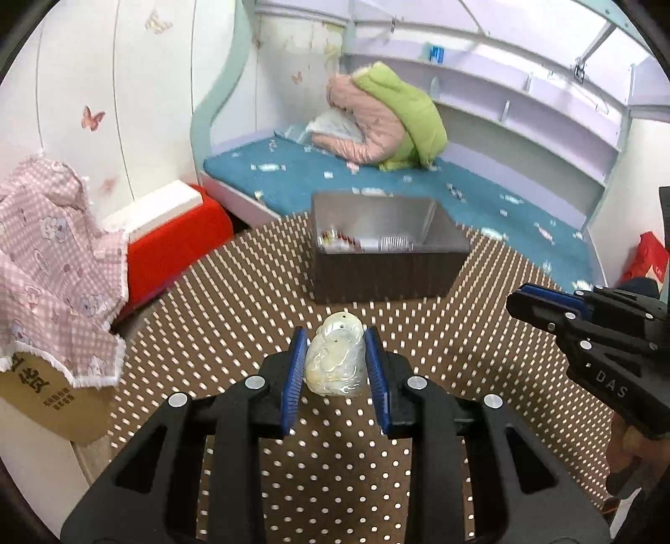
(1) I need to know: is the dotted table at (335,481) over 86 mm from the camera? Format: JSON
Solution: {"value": true}
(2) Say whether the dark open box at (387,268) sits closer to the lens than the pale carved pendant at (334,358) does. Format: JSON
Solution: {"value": false}
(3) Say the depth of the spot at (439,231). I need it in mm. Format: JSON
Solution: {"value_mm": 272}
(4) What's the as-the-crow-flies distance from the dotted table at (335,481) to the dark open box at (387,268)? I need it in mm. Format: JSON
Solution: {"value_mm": 175}
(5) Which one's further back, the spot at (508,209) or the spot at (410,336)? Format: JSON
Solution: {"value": "spot at (508,209)"}
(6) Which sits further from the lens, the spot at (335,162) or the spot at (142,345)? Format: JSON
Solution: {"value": "spot at (335,162)"}
